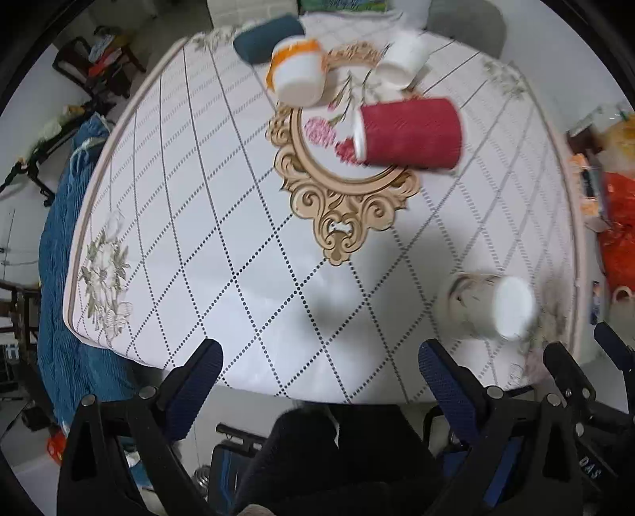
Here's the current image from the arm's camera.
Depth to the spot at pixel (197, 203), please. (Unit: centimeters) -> Depth: 26.0 cm.
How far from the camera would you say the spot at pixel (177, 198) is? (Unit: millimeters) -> That's 261 mm.
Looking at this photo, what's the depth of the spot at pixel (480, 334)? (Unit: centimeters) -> Close to 17.6 cm.
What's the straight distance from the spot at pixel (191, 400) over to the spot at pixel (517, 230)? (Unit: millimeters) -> Around 380 mm, point to point.
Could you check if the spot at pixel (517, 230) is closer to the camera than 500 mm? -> Yes
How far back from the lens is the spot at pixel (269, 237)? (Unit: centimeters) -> Somewhere near 25.2 cm.
